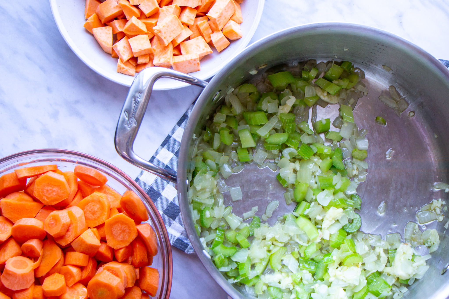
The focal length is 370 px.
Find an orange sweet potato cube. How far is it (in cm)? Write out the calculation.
Location: (195, 47)
Endpoints: (181, 46), (210, 48)
Size in the image = sqrt((210 - 181)**2 + (48 - 46)**2) = 29 px
Actual size ~ 2.8 cm
Distance = focal length * actual size / size in the image = 370 * 2.8 / 29 = 35.7 cm
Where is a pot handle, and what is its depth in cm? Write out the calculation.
Location: (138, 114)
Endpoints: (129, 162), (157, 67)
Size in the image = sqrt((157 - 129)**2 + (162 - 67)**2) = 99 px
Actual size ~ 7.2 cm
Distance = focal length * actual size / size in the image = 370 * 7.2 / 99 = 26.9 cm
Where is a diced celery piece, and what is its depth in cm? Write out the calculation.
Location: (281, 79)
Endpoints: (268, 79), (294, 78)
Size in the image = sqrt((294 - 268)**2 + (79 - 78)**2) = 26 px
Actual size ~ 2.5 cm
Distance = focal length * actual size / size in the image = 370 * 2.5 / 26 = 35.6 cm
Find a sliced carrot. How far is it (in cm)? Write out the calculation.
Location: (34, 170)
Endpoints: (15, 174), (57, 166)
Size in the image = sqrt((57 - 15)**2 + (174 - 166)**2) = 43 px
Actual size ~ 3.5 cm
Distance = focal length * actual size / size in the image = 370 * 3.5 / 43 = 30.1 cm
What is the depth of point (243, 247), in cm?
34.6
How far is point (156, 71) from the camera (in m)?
0.268
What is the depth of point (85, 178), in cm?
31.8
